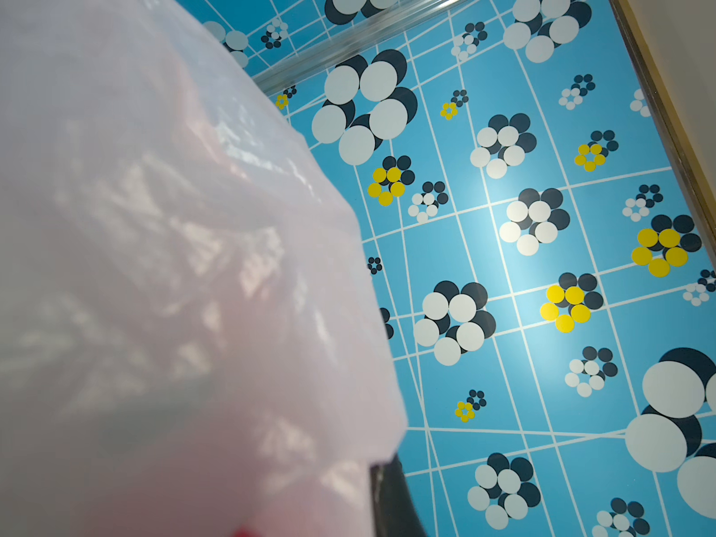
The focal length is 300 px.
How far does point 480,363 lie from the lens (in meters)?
0.622

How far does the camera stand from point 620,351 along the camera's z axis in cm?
56.3

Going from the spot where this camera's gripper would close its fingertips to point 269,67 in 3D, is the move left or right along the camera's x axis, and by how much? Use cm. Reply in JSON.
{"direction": "left", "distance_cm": 21.5}

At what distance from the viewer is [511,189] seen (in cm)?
61.4

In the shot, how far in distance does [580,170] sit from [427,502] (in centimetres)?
70.2

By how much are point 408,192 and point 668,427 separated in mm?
626

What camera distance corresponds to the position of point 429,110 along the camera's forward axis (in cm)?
65.6

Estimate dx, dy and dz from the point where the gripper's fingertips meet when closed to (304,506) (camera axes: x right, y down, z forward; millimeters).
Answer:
(-11, -5, -35)

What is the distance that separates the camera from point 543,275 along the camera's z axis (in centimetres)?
59.9

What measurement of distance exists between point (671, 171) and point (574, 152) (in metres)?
0.161

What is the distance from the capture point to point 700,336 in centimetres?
53.3

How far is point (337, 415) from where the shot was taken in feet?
0.218

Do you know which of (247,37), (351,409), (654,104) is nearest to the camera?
(351,409)

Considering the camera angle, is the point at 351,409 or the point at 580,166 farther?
the point at 580,166

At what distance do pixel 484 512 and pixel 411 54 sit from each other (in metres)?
0.917

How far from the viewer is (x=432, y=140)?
0.654 metres

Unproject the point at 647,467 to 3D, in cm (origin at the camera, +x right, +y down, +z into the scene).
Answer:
(52.3, 33.7, 54.7)

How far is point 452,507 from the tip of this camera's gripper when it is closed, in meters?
0.698

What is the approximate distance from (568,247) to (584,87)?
294 mm

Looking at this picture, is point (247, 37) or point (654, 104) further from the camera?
point (247, 37)

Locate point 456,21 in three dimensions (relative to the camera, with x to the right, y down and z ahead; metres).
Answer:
(0.213, -0.502, 0.644)

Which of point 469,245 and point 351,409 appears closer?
point 351,409

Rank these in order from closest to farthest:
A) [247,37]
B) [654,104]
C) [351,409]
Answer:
1. [351,409]
2. [654,104]
3. [247,37]

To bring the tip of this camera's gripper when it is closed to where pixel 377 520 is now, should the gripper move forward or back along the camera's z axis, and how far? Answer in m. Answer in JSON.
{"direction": "back", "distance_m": 0.038}

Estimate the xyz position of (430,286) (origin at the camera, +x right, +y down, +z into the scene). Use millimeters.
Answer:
(158, 35, 650)

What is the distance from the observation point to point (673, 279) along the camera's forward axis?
1.783 ft

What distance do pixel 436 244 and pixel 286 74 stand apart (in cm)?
52.4
